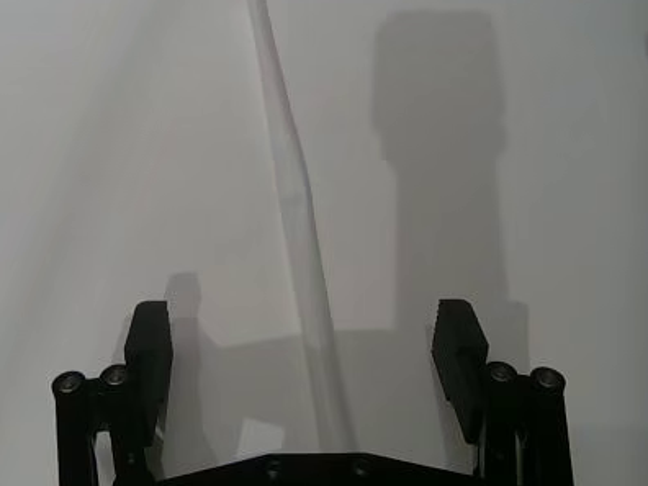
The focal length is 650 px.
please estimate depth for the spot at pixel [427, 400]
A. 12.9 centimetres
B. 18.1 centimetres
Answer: B. 18.1 centimetres
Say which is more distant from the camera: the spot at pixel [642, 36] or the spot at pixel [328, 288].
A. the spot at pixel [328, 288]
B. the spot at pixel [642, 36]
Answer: B. the spot at pixel [642, 36]
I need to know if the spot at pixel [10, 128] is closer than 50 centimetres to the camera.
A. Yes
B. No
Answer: A. Yes
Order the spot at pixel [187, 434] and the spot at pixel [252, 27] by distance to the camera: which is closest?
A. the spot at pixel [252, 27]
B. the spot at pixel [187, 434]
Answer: B. the spot at pixel [187, 434]
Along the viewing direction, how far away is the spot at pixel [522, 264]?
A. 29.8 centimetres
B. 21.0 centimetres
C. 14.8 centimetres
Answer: B. 21.0 centimetres
